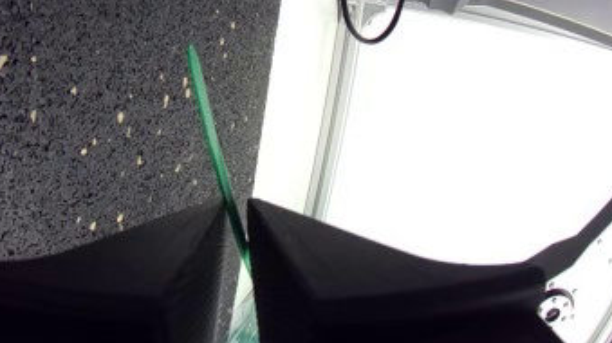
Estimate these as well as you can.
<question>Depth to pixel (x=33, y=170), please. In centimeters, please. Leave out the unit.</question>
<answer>13.6</answer>
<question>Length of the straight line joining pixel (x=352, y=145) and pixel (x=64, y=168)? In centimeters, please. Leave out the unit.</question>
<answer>65.0</answer>
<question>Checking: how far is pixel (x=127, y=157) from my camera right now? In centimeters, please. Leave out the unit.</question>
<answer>19.6</answer>
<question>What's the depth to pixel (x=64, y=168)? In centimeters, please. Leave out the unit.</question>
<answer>15.3</answer>
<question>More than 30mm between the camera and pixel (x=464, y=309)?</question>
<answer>yes</answer>
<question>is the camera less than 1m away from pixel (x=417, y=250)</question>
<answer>yes</answer>
